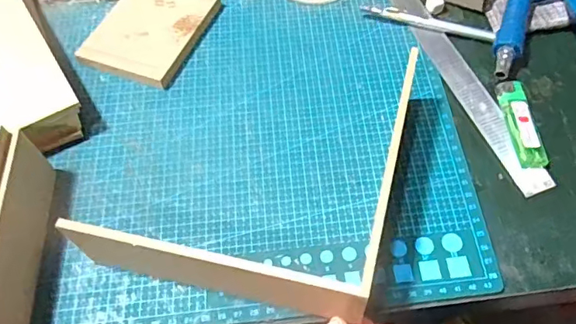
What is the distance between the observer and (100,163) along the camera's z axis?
376 mm

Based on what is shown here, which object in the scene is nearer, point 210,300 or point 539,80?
point 210,300

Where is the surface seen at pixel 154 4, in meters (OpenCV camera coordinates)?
(-0.115, -0.137, 0.444)

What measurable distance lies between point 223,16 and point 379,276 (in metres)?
0.269

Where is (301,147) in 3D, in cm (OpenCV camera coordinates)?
(1.1, -1.1, 37.3)

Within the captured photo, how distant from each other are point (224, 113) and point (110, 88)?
95mm

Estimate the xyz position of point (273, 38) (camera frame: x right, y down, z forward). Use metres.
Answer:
(-0.011, -0.107, 0.434)

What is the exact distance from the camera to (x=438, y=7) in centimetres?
44.1

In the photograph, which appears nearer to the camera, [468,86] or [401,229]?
[401,229]

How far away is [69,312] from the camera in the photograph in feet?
1.046

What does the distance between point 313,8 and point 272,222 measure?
0.694 ft

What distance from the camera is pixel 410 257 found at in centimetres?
32.3

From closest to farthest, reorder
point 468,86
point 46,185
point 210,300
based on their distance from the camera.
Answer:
point 210,300 < point 46,185 < point 468,86

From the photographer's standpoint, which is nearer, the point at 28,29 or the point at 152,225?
the point at 152,225

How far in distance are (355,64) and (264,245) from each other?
17.3 centimetres

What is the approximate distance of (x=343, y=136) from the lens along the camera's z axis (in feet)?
1.236

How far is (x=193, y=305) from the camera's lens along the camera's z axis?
1.037 ft

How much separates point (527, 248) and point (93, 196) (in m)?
0.300

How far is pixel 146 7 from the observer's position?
442 mm

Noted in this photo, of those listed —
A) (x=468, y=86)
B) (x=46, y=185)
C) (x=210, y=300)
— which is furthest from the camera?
(x=468, y=86)

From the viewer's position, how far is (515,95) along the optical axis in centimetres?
37.7

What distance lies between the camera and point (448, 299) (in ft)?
1.013

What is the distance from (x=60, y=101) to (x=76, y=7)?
138mm
